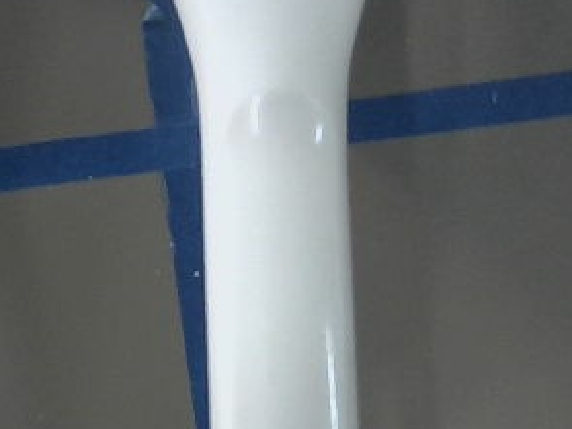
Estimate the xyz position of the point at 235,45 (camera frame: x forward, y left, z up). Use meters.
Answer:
(0.147, 0.008, 0.027)

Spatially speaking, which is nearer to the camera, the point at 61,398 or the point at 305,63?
the point at 305,63

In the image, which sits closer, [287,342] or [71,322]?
[287,342]

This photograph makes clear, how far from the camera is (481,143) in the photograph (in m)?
0.21

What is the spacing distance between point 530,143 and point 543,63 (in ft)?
0.06

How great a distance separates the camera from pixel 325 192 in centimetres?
14.3

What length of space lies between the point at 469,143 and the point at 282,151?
0.08m

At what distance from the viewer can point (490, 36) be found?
20.4 centimetres

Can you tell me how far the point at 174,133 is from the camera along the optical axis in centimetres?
20.0

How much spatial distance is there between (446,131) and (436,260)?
31mm

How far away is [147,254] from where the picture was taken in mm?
206

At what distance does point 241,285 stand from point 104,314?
0.250 feet

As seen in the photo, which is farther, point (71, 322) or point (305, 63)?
point (71, 322)

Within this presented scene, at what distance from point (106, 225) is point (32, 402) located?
0.158ft

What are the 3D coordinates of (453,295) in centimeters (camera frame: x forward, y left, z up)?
(21.9, -4.0, -2.0)

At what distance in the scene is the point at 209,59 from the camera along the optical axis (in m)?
0.15

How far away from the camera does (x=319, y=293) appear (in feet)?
0.46

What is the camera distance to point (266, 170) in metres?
0.14

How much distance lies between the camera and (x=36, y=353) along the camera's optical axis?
0.685ft

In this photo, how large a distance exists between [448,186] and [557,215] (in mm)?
28

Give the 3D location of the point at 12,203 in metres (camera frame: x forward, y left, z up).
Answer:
(0.199, 0.061, 0.002)
